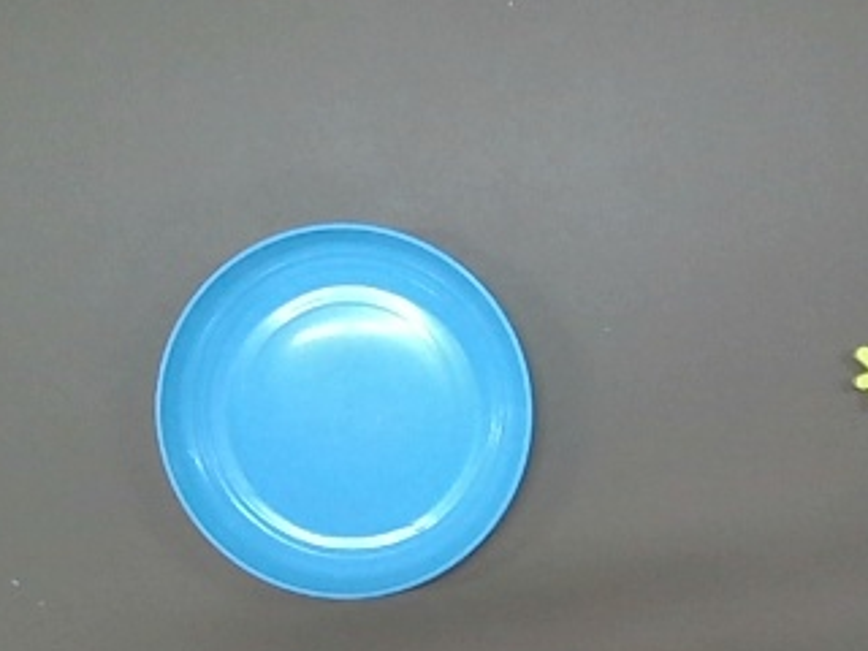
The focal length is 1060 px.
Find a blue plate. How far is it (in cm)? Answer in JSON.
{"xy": [340, 378], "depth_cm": 56.7}
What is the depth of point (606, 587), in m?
0.587
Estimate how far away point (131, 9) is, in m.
0.555
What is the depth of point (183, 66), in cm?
55.8
